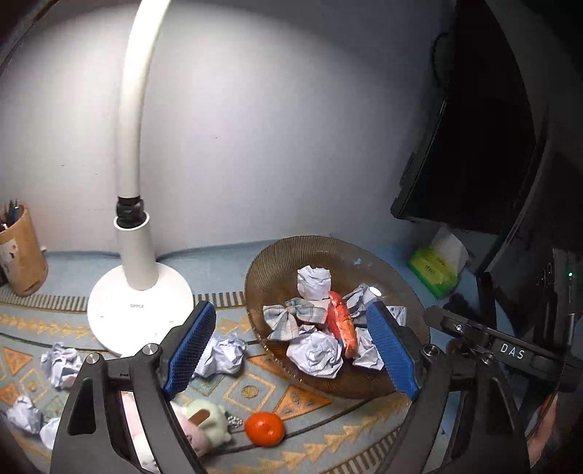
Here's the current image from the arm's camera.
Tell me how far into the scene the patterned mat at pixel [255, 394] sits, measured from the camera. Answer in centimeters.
21.1 cm
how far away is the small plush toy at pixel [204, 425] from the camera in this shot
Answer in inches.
5.7 in
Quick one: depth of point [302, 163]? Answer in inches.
12.9 in
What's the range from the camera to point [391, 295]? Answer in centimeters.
33.8 cm
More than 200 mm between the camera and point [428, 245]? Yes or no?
yes
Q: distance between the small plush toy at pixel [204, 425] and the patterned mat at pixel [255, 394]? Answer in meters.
0.078 m
